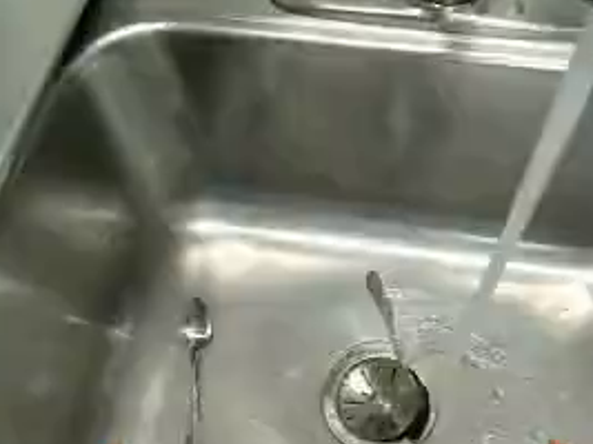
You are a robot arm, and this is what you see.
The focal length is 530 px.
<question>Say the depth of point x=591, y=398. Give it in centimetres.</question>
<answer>46.0cm</answer>
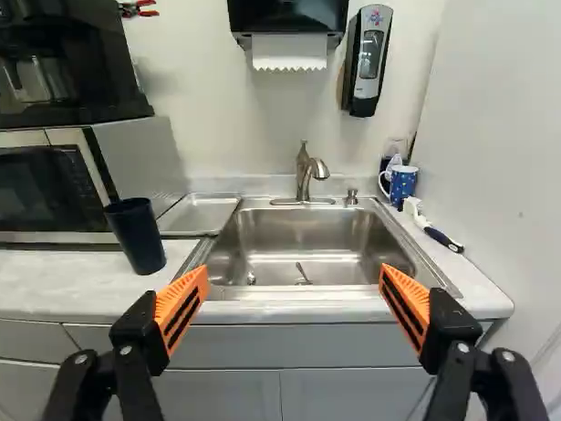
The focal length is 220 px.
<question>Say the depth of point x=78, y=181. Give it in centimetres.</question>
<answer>53.9cm</answer>
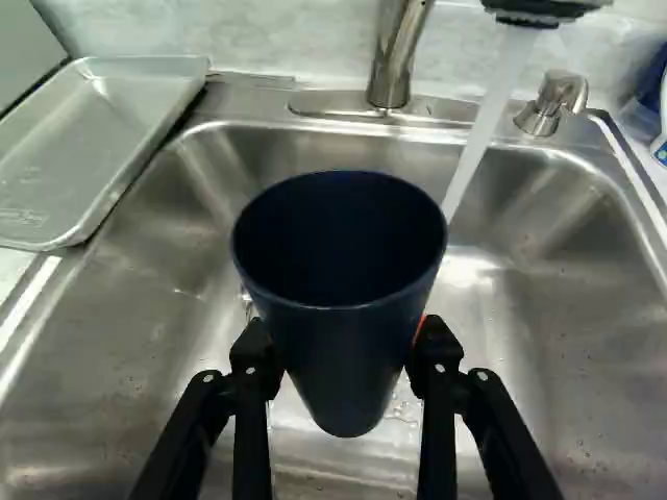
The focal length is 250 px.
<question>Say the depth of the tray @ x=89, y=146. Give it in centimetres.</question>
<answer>29.9cm</answer>
